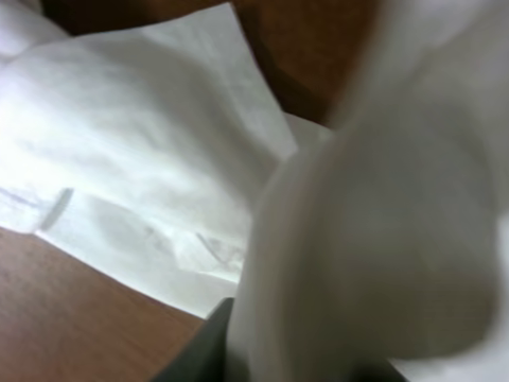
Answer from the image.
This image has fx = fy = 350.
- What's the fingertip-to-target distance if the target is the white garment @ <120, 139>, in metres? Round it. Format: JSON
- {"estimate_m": 0.11}
